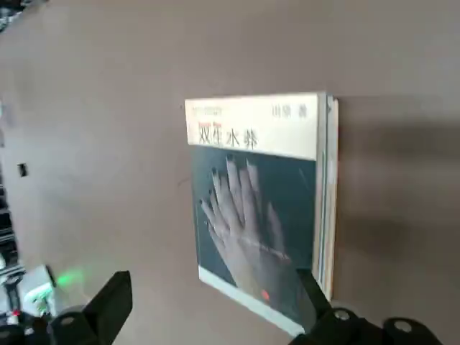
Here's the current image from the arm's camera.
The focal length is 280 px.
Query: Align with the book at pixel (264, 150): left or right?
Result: right
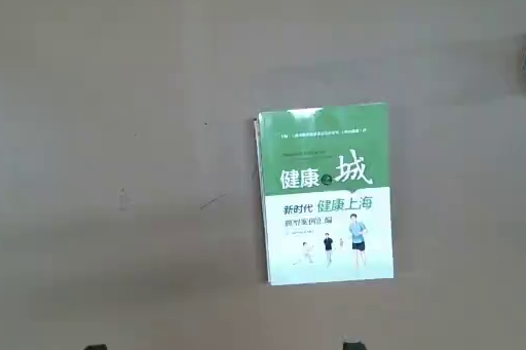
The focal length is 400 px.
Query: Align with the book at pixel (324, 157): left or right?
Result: right
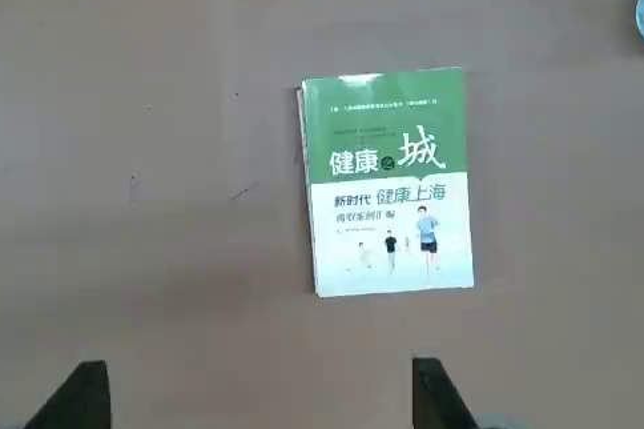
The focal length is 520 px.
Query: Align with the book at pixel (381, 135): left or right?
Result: right
